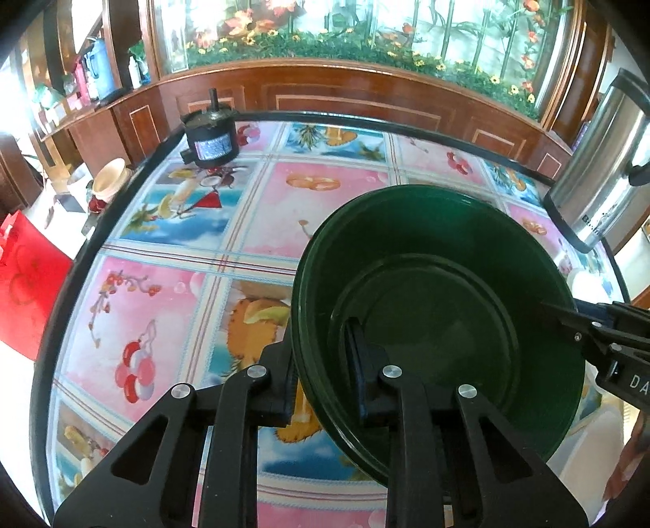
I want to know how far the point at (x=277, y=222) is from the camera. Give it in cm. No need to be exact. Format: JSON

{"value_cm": 21}

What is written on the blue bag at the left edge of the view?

The bag is red, with no legible writing.

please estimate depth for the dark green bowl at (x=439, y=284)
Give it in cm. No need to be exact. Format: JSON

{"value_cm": 16}

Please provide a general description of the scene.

A black two-fingered gripper reaches over a table with a colourful patterned covering, where a large round green vessel sits. A shiny metal container with a black handle stands to the right, and a small black object with a pale label lies near the far edge. Behind the table are curved wooden panelling and a glass surface decorated with flowers and greenery.

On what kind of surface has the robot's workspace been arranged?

It is a table with a dark rim and a covering printed with fruit and beach pictures in square panels.

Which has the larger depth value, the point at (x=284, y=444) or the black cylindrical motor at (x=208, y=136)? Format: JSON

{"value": "black cylindrical motor at (x=208, y=136)"}

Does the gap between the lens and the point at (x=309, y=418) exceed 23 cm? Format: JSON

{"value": false}

